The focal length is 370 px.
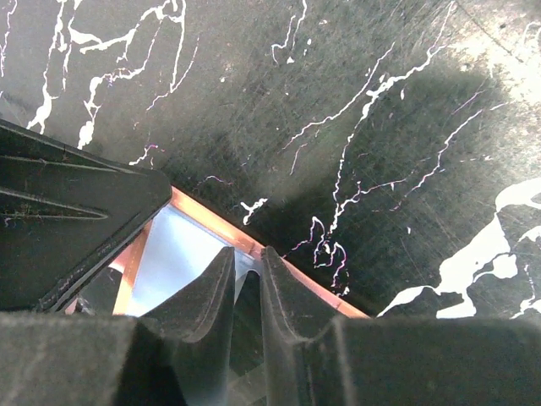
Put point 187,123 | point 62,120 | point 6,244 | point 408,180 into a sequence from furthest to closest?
point 62,120
point 187,123
point 408,180
point 6,244

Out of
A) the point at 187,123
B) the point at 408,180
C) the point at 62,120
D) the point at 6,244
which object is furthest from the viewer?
the point at 62,120

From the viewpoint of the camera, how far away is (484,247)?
0.124 metres

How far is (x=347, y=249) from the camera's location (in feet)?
0.471

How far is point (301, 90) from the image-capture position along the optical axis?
13.6 cm

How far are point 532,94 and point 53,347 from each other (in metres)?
0.130

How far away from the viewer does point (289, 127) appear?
0.464 feet

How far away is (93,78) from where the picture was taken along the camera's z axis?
17.6cm

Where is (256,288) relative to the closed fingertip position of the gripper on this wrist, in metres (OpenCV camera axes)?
(0.004, 0.016, 0.009)

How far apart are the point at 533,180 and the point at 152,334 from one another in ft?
0.395

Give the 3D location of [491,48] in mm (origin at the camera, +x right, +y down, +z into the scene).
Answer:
(65, -45, 110)

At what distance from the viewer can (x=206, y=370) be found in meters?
0.062

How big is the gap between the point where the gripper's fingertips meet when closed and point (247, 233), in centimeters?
1.4

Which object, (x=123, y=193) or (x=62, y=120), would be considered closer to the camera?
(x=123, y=193)

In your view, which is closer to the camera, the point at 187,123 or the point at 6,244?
the point at 6,244

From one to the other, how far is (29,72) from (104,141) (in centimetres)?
6.4

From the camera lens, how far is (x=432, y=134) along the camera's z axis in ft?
0.400

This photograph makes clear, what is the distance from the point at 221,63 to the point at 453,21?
82mm

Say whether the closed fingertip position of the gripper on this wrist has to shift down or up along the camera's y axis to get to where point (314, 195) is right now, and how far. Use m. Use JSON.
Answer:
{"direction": "up", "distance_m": 0.023}

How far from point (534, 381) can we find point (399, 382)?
1.1 cm

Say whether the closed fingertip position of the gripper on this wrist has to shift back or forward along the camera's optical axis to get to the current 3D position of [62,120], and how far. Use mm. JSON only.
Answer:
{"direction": "forward", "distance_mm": 44}

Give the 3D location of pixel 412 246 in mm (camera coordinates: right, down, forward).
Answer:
(50, 16, 133)

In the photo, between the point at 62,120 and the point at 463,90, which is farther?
the point at 62,120

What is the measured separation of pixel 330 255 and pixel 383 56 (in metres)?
0.074

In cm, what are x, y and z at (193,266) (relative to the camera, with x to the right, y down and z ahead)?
(-3.6, 2.9, 17.0)

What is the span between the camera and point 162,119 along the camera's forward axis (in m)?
0.165

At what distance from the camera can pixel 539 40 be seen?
0.106m
